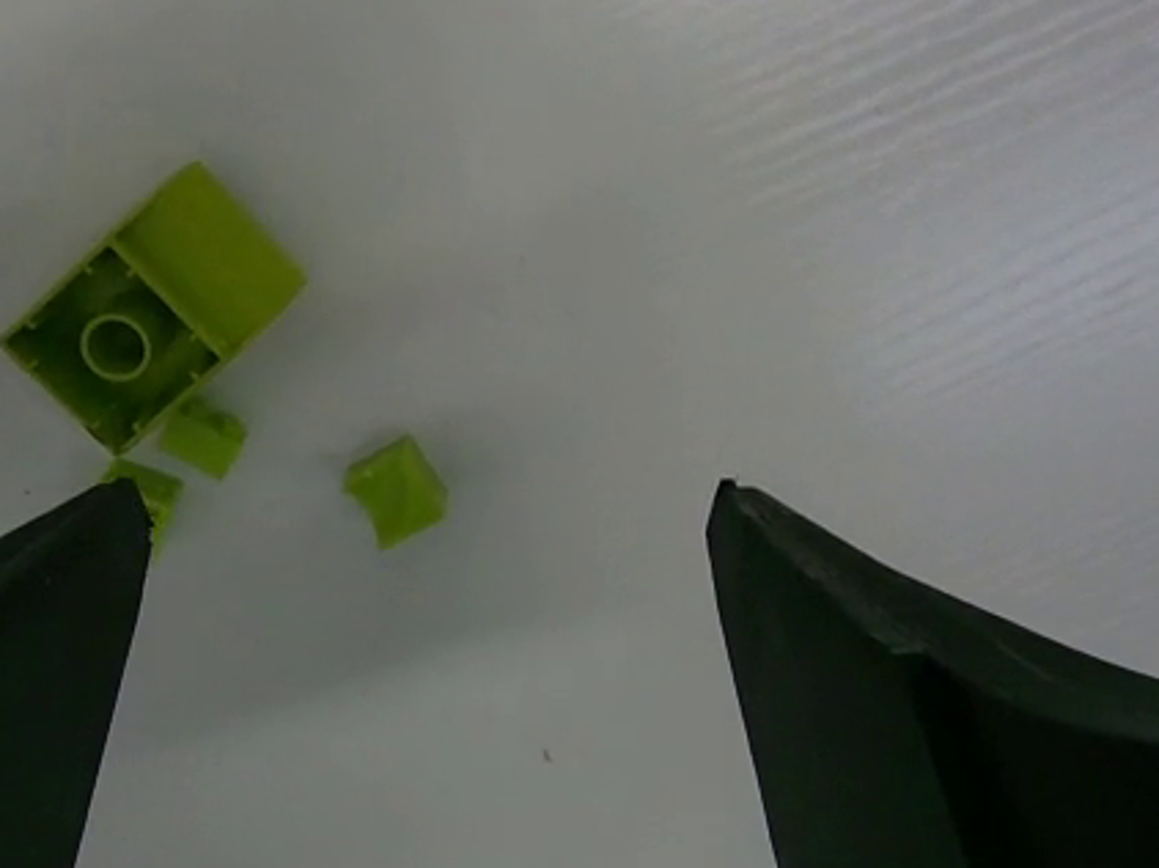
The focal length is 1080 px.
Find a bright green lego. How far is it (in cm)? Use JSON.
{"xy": [190, 278], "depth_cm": 19.8}
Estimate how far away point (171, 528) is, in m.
0.236
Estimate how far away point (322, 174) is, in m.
0.209
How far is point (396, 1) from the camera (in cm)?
19.8
